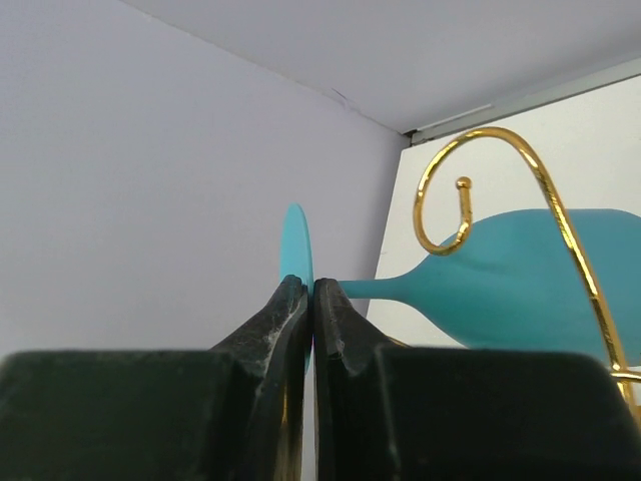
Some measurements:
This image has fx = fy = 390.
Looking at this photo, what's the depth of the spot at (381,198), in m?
Approx. 0.796m

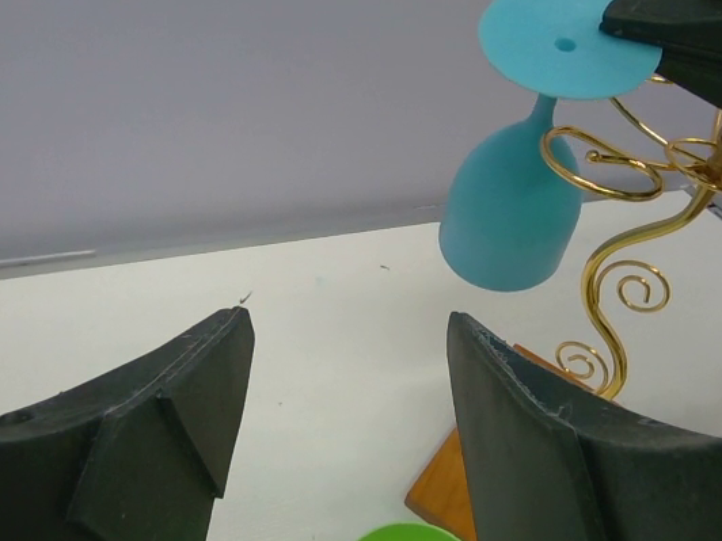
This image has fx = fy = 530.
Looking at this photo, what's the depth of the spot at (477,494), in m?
Approx. 0.109m

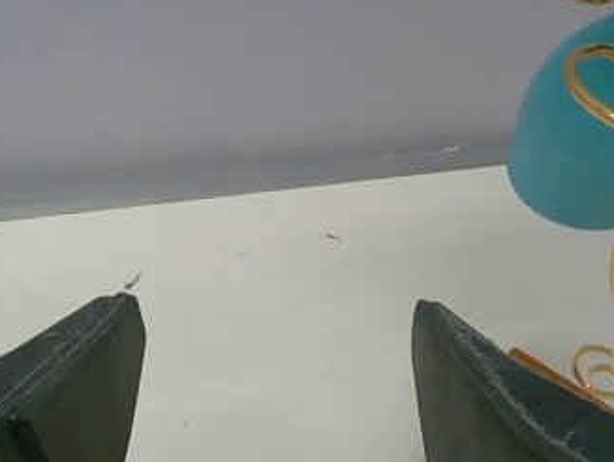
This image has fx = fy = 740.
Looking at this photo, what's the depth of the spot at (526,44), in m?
Approx. 0.718m

